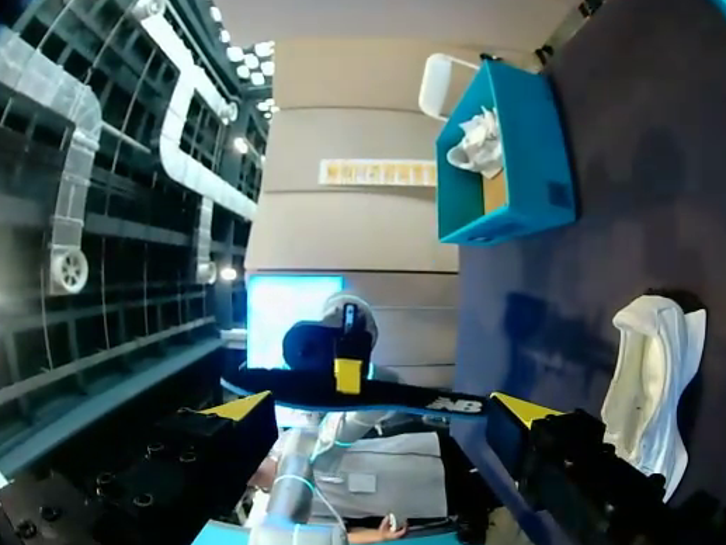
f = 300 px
1. What's the z-distance of the spot at 427,270 from the camera, in m? A rough figure will do. Return JSON.
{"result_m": 2.1}
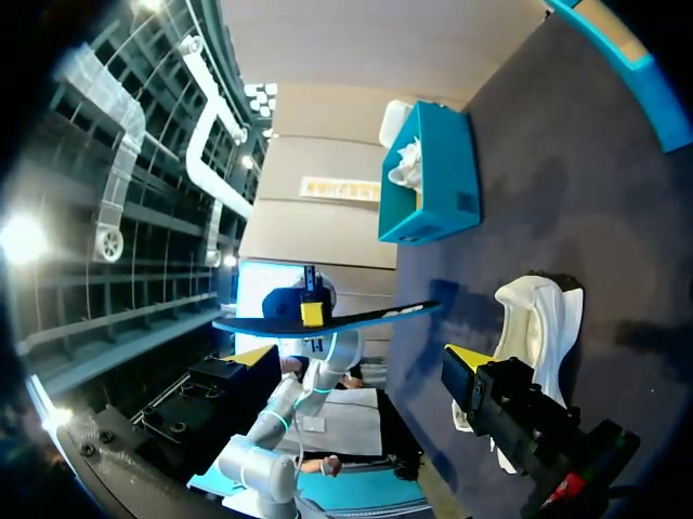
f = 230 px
2. What's the z-distance of the spot at 375,441 from the camera, in m? A rough figure will do. Return JSON.
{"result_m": 0.8}
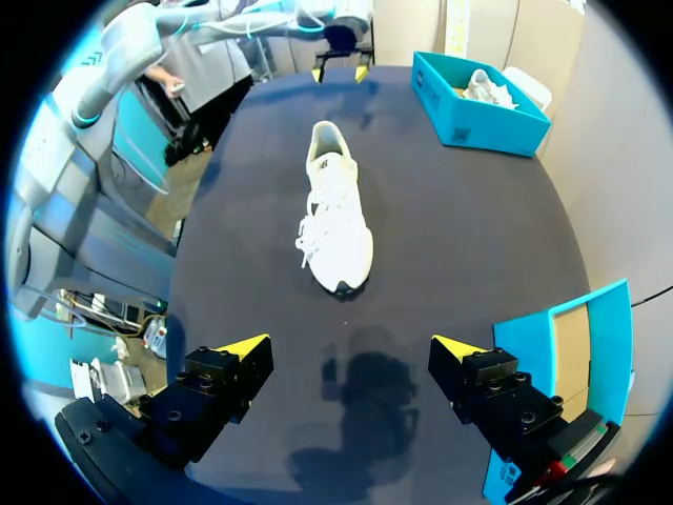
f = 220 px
3. What's the z-distance of the spot at 513,251 from the camera, in m? A rough figure will do. Return JSON.
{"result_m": 0.3}
